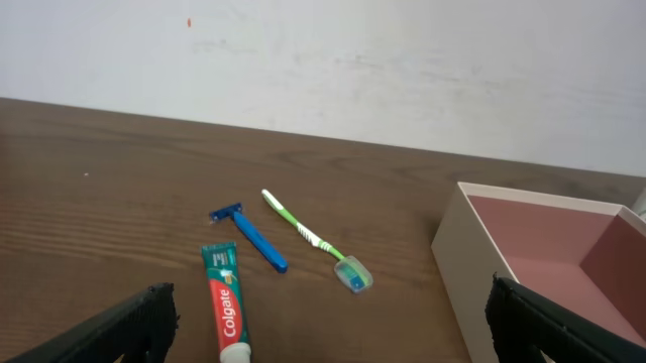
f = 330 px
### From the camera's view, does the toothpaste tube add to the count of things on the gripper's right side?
No.

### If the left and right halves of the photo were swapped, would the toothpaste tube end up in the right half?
Yes.

